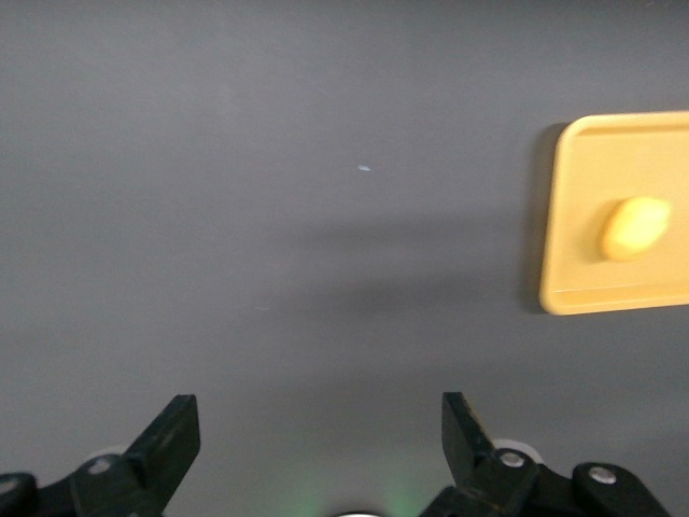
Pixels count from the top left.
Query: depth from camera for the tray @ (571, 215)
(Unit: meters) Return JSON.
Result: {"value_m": 0.552}
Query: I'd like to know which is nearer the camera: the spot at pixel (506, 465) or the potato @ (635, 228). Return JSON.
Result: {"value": "spot at pixel (506, 465)"}
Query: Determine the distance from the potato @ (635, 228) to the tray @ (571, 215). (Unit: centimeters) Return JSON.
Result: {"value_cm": 7.8}
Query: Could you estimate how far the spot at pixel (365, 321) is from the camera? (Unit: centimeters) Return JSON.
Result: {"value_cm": 57.2}
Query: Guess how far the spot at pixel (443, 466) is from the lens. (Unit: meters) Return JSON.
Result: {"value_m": 0.654}
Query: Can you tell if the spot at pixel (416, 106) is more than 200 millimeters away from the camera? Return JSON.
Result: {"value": true}
